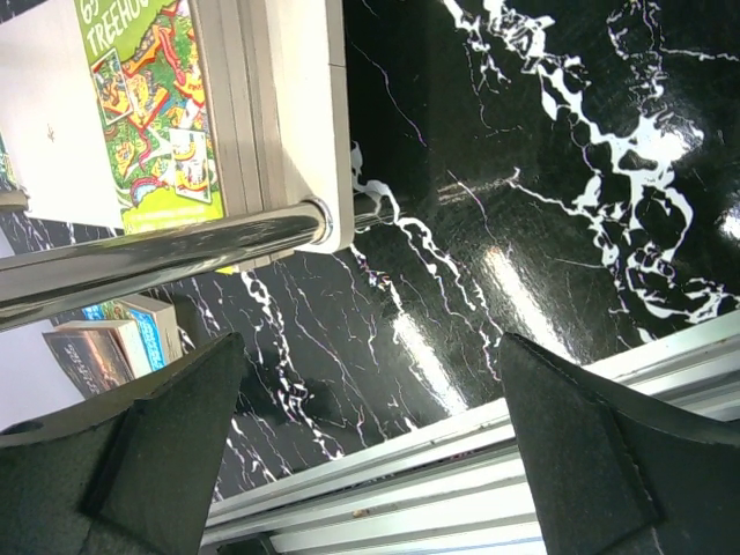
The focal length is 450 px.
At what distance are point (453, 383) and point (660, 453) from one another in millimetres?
274

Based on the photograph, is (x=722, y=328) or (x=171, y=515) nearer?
(x=171, y=515)

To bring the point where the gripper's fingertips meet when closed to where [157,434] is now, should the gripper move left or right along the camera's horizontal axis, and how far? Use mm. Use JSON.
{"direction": "left", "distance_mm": 42}

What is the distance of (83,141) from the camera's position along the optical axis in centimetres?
42.0

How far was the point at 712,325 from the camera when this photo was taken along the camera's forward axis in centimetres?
23.2

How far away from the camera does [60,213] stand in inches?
19.37

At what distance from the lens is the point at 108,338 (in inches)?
20.77

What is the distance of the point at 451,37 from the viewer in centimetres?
26.8

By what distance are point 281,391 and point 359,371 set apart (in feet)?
0.366

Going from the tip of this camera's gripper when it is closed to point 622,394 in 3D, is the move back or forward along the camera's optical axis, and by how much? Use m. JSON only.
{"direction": "back", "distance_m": 0.058}

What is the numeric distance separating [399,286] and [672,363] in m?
0.177

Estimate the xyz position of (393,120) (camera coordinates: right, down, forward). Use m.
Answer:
(0.013, -0.109, 0.305)

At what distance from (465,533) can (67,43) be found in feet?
1.770

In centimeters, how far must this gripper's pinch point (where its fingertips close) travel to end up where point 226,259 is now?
10.6

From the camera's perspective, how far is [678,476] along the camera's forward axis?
6.1 centimetres

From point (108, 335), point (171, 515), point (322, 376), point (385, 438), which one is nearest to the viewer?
point (171, 515)

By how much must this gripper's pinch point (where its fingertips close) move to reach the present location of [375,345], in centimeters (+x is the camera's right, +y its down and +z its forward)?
(0.2, 3.1, 21.9)

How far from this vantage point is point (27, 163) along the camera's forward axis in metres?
0.506

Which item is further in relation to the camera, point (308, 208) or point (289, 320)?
point (289, 320)

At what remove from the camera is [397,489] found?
0.399m

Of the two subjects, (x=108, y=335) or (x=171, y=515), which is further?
(x=108, y=335)

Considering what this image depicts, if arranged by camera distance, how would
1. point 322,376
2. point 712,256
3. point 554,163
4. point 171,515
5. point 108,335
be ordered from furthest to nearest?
point 108,335 → point 322,376 → point 554,163 → point 712,256 → point 171,515

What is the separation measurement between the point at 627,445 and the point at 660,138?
206 mm

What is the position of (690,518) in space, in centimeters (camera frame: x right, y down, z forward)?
(4.3, 3.2, 6.1)

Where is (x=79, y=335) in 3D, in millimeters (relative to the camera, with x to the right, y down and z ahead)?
(-379, 69, 575)

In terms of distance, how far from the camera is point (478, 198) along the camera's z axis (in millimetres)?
286

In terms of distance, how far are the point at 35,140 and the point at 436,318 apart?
469mm
